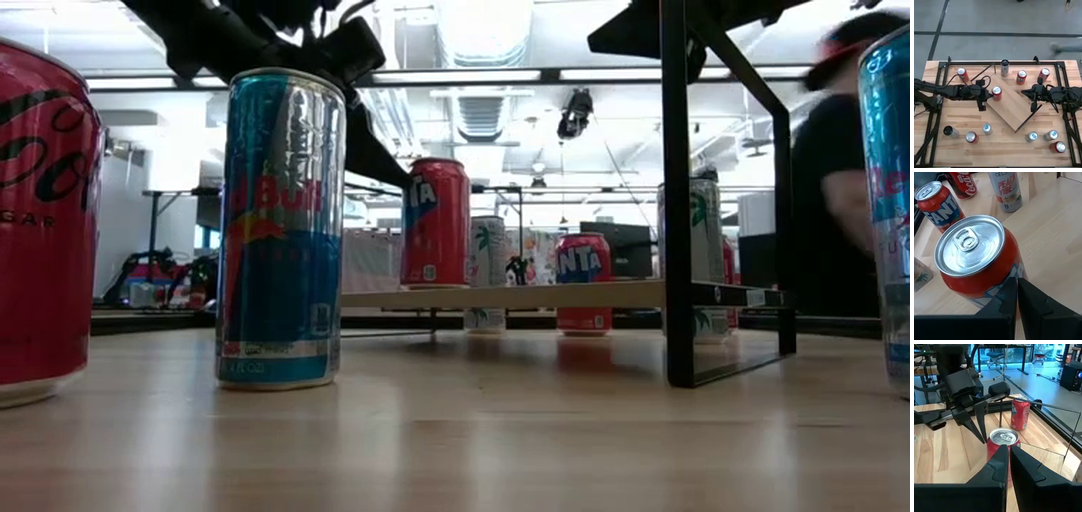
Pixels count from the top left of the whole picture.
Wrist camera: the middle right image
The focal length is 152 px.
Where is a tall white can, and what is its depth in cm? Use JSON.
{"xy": [1006, 190], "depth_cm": 31.5}
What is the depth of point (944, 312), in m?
0.220
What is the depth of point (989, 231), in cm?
11.1
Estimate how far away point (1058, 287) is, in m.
0.196
